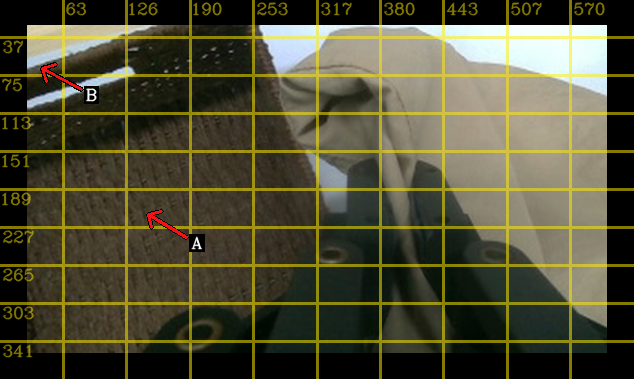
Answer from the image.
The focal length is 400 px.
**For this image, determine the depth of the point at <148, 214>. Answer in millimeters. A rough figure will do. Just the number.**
362

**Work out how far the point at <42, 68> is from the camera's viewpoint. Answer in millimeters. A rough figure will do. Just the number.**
256

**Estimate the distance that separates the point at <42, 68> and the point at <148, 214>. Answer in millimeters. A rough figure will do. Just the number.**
145

